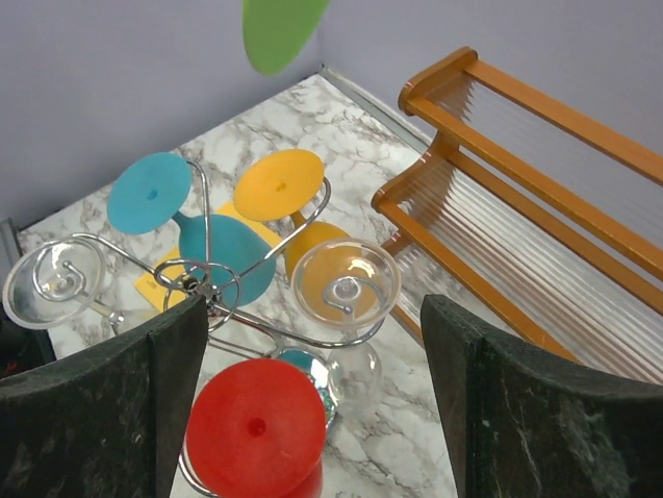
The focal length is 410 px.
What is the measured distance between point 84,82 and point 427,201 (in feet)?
2.06

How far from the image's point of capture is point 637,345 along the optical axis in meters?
0.54

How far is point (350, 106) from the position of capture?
0.87m

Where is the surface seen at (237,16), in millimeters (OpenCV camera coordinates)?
(-184, -456, 799)

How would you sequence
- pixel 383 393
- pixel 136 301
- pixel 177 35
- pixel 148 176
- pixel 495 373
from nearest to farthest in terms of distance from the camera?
1. pixel 495 373
2. pixel 148 176
3. pixel 383 393
4. pixel 136 301
5. pixel 177 35

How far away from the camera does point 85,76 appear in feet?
2.33

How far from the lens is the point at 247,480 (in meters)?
0.21

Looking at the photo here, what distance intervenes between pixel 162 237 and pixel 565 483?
752 mm

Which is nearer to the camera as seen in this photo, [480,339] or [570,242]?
[480,339]

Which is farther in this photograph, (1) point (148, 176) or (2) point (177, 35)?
(2) point (177, 35)

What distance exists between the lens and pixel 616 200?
15.21 inches

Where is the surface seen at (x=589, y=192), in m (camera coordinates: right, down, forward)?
(0.259, -0.057, 0.406)

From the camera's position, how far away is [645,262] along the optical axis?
0.978ft

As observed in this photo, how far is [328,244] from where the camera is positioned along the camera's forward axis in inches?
11.00

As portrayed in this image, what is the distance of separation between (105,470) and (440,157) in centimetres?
52.4

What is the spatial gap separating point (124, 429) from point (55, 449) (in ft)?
0.07

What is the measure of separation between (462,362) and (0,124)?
2.820 ft

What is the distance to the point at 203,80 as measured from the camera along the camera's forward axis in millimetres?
844

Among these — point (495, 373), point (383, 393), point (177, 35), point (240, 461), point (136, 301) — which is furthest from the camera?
point (177, 35)

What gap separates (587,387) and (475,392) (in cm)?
3.4

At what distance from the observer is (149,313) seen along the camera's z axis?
64.6 centimetres

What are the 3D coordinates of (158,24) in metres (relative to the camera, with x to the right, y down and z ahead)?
(-0.308, -0.399, 0.725)
